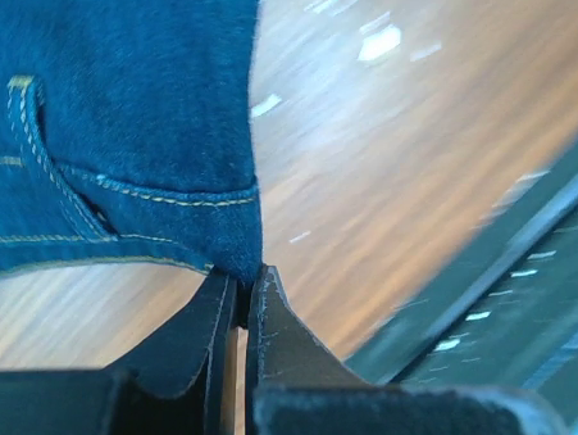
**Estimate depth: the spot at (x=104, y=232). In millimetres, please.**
Roughly 220 millimetres.

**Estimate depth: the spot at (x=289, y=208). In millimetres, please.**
Roughly 242 millimetres.

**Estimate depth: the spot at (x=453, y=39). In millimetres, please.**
Roughly 230 millimetres.

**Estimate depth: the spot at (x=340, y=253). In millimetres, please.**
Roughly 256 millimetres.

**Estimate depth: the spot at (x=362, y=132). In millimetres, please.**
Roughly 237 millimetres.

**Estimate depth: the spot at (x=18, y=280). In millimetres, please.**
Roughly 227 millimetres.

